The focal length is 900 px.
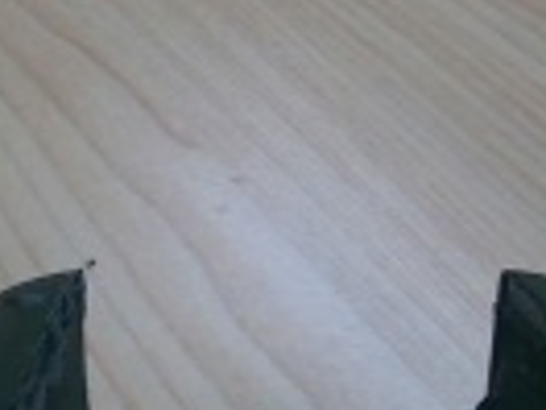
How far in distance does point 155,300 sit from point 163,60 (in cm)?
6.2

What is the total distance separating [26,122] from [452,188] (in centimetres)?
9.7

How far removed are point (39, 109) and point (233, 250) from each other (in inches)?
2.38

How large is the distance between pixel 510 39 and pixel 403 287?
6.6 cm

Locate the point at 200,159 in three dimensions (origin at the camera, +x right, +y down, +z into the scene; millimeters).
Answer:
(-16, -10, 199)

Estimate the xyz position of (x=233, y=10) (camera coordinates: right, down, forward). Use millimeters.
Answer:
(-10, -46, 219)

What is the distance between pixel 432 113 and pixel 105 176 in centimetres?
7.3

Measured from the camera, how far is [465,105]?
200 mm

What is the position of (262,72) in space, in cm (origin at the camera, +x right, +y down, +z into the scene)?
(-0.3, -3.0, 21.0)

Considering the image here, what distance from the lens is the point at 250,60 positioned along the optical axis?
0.21 m

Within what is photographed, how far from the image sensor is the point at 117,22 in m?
0.22

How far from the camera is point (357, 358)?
0.569 feet

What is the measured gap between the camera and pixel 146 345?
0.18 metres

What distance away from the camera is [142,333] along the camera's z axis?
0.589 ft

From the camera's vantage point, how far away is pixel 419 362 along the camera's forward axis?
0.565 feet

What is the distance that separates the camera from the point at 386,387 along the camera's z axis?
0.17m

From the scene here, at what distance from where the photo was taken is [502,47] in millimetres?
208

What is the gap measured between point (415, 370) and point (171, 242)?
5.7cm
